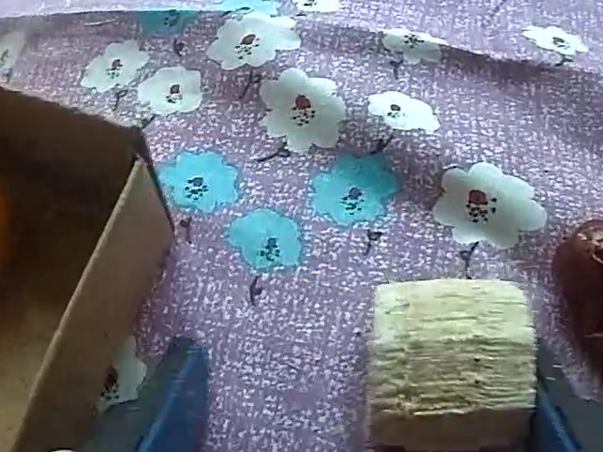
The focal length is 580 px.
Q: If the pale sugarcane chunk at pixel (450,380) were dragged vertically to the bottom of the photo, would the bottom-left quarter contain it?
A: no
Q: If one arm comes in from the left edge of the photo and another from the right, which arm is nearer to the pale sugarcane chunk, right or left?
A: right
